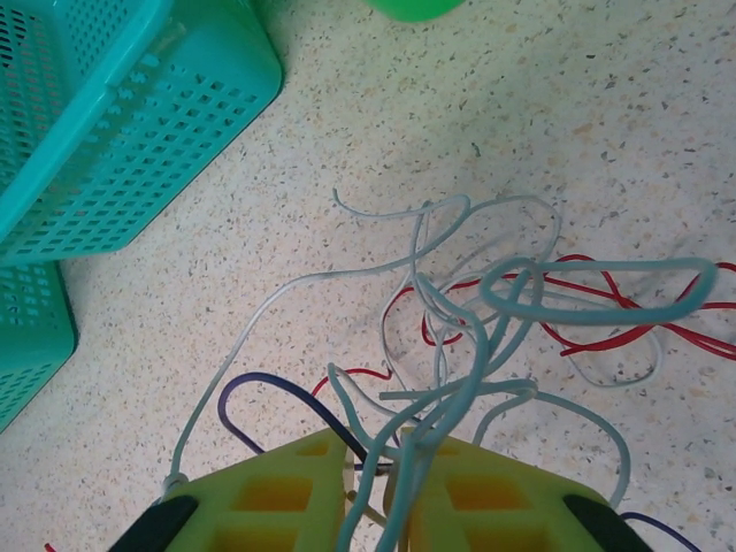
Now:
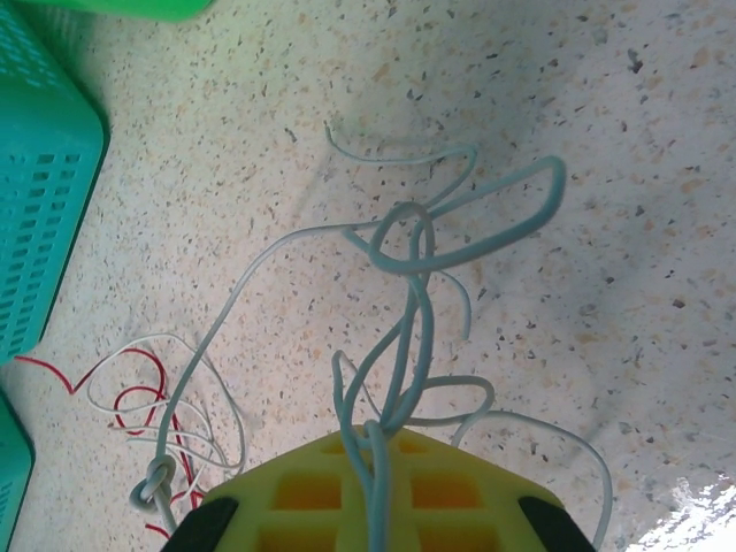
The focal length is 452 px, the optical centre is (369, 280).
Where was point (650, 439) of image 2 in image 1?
[728, 487]
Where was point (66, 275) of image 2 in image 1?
[181, 194]
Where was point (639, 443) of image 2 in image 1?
[718, 488]
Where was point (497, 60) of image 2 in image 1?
[693, 155]
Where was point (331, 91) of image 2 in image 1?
[529, 128]
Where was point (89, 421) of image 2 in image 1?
[154, 331]
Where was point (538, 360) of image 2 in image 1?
[648, 399]
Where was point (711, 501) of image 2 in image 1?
out of view
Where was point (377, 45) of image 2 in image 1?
[587, 106]
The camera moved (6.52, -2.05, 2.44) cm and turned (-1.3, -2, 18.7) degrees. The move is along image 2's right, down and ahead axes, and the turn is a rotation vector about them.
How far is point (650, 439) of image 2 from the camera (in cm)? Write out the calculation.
Match in image 1: (728, 487)
Lens distortion: small
Corrected for the turn = (728, 487) rotated by (1.3, 2, -18.7) degrees = (799, 350)
Disparity in x = 799 − 650 = 149 px
Pixels from centre = 799 − 369 = 430 px
Depth = (focal length × move right − pixels from centre × move ahead) / disparity = (452 × 6.52 − 430 × 2.44) / 149 = (2947.04 − 1049.2) / 149 = 1897.84 / 149 = 12.7 cm
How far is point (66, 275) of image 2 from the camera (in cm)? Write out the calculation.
Match in image 1: (181, 194)
Lens distortion: small
Corrected for the turn = (181, 194) rotated by (1.3, 2, -18.7) degrees = (180, 247)
Disparity in x = 180 − 66 = 114 px
Pixels from centre = 180 − 369 = -189 px
Depth = (focal length × move right − pixels from centre × move ahead) / disparity = (452 × 6.52 − (-189) × 2.44) / 114 = (2947.04 − (-461.16)) / 114 = 3408.2 / 114 = 29.9 cm
